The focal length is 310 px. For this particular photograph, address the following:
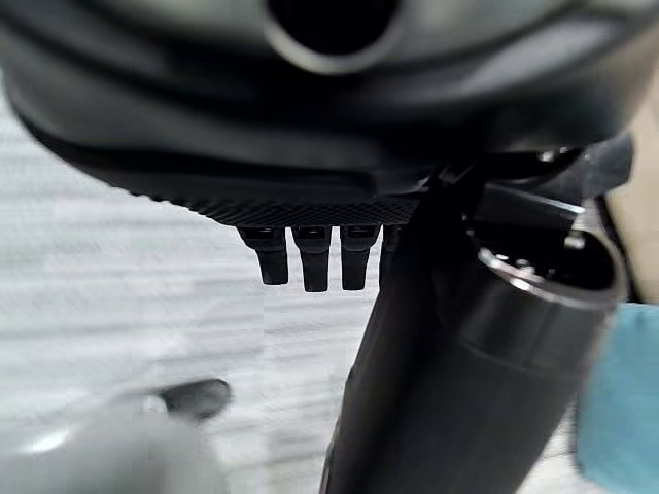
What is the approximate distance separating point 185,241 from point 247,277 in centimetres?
13.2

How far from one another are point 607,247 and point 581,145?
0.87 inches

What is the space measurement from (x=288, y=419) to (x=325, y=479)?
52.5 centimetres

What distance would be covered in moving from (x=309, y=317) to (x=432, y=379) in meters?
0.56

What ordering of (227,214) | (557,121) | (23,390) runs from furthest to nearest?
(23,390)
(227,214)
(557,121)

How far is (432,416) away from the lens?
0.239 feet

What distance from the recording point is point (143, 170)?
0.06 m

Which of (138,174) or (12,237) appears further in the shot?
(12,237)

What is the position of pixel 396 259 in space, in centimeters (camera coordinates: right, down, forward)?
(1.3, 0.0, 7.8)

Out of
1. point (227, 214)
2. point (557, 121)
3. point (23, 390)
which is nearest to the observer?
point (557, 121)

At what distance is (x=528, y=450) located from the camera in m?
0.07

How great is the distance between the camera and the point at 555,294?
0.06 meters

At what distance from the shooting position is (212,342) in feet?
1.86

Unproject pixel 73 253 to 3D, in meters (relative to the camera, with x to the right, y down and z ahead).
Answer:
(-0.475, -0.009, 0.547)

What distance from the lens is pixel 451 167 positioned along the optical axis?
0.07 metres

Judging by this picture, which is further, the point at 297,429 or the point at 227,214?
the point at 297,429

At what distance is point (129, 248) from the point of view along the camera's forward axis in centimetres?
56.6

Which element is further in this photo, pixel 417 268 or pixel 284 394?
pixel 284 394

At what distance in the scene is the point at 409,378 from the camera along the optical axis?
0.243ft

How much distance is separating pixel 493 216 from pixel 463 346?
0.094ft

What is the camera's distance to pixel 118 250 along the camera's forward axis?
562 mm

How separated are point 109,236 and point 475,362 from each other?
2.214 feet

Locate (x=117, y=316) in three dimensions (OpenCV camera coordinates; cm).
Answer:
(-39.4, 10.0, 54.3)
